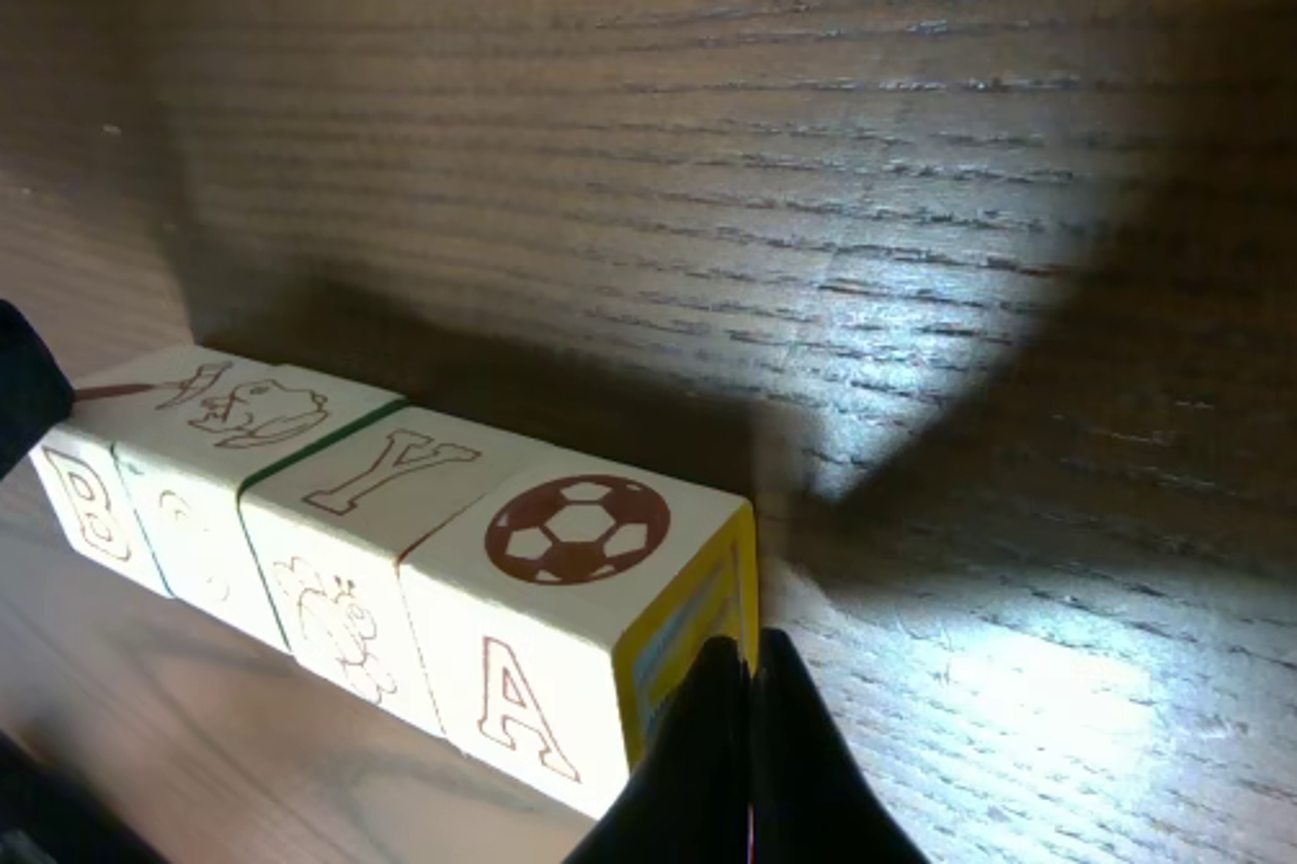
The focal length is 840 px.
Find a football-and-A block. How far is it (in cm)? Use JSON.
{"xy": [491, 576], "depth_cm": 8.9}
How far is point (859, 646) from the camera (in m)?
0.103
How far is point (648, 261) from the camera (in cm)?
9.4
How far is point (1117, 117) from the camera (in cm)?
6.5
